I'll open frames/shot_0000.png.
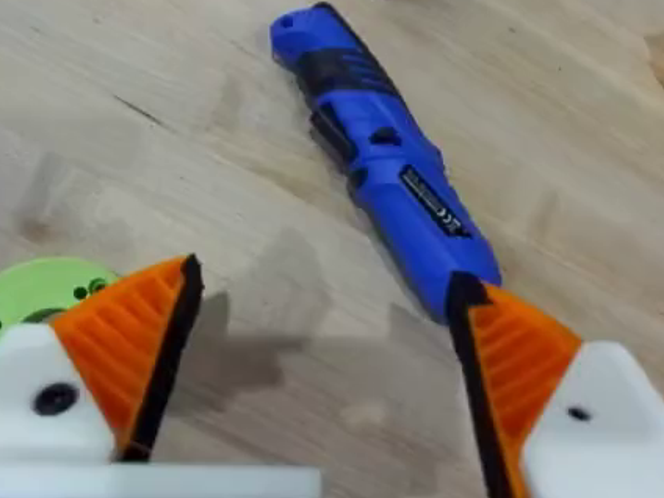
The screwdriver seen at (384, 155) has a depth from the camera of 30.4 cm.
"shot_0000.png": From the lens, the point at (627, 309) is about 36.8 cm away.
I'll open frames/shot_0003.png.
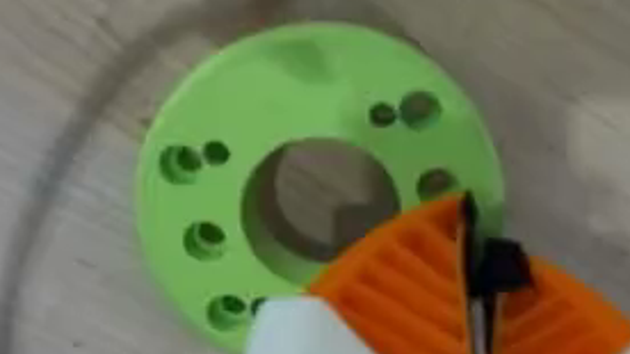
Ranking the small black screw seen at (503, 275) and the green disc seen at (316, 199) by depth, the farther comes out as the green disc.
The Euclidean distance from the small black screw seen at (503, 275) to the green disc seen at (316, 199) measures 8.0 cm.
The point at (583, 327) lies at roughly 16.4 cm from the camera.
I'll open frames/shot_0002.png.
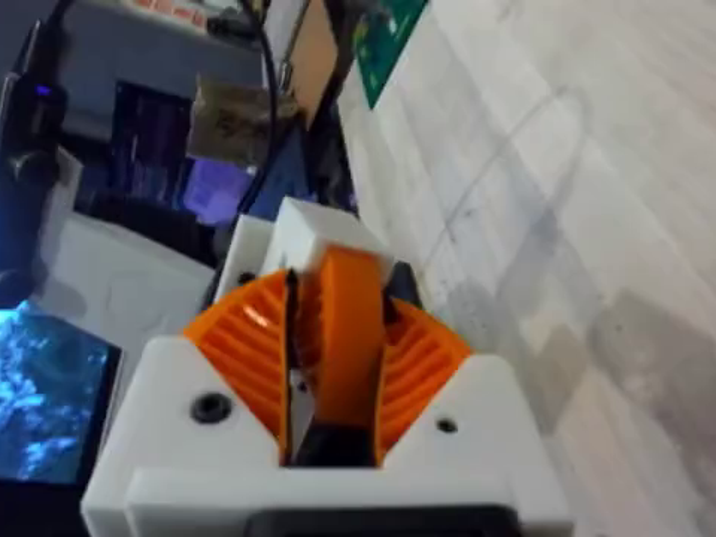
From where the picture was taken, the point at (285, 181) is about 88.9 cm away.
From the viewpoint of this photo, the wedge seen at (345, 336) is 17.1 cm away.
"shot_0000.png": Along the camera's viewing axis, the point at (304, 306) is 31.8 cm out.
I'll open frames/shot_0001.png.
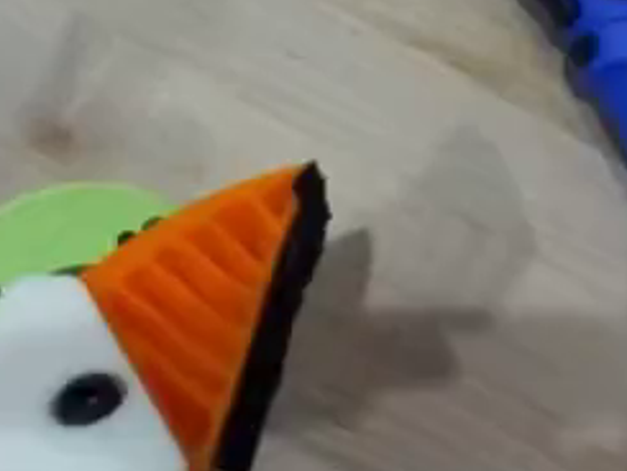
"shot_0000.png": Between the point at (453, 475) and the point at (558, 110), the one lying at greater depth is the point at (558, 110).
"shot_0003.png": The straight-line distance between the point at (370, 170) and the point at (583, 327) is 9.1 cm.
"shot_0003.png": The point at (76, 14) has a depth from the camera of 23.7 cm.
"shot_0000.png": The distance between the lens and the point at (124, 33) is 32.2 cm.
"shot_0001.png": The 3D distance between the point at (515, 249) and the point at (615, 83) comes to 6.7 cm.
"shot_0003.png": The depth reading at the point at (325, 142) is 24.0 cm.
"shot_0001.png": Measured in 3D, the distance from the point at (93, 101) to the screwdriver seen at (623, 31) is 17.3 cm.
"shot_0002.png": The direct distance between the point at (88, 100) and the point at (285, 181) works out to 225.1 cm.
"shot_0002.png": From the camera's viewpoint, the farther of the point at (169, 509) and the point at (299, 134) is the point at (299, 134).
